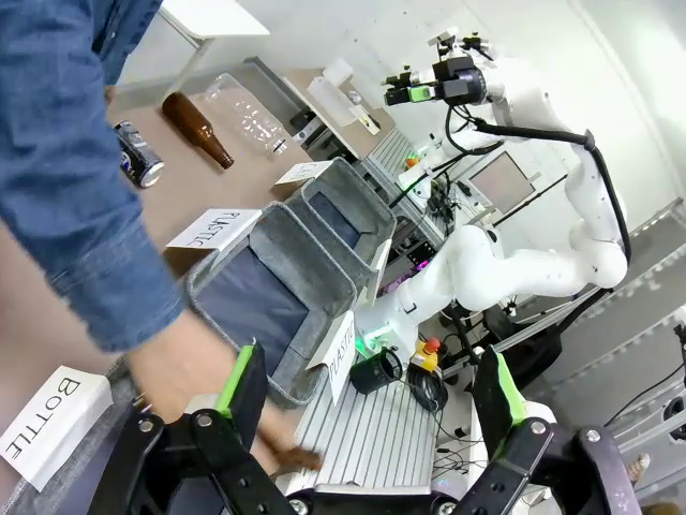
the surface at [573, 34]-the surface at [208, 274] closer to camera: The surface at [208, 274]
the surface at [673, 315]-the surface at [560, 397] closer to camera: The surface at [673, 315]
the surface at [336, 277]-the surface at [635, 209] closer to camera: The surface at [336, 277]
